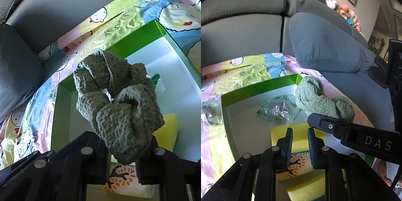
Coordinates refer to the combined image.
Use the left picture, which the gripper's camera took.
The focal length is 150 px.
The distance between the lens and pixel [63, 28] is 0.567 metres.
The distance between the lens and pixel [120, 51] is 0.227 metres.
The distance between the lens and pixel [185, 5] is 0.282 metres.
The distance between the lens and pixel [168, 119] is 0.154 metres.
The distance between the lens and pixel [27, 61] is 0.558 metres.
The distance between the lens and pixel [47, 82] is 0.538 metres.
